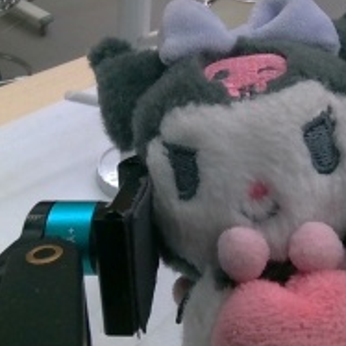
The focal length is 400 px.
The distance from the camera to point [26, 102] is 44.3 cm.
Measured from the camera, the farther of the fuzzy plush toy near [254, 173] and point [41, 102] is point [41, 102].
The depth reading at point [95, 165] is 36.5 cm.
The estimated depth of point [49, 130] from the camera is 39.0 cm.
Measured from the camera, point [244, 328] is 5.9 cm away.
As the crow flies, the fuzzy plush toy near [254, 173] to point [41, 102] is 41.1 cm.
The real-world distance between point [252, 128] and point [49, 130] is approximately 34.7 cm.
